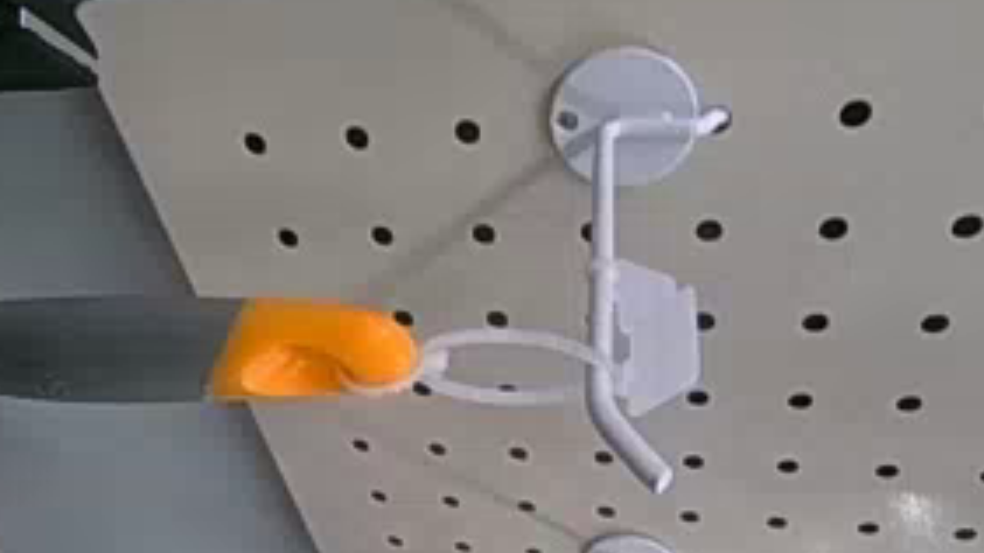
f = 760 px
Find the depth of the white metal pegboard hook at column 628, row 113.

17.0 centimeters

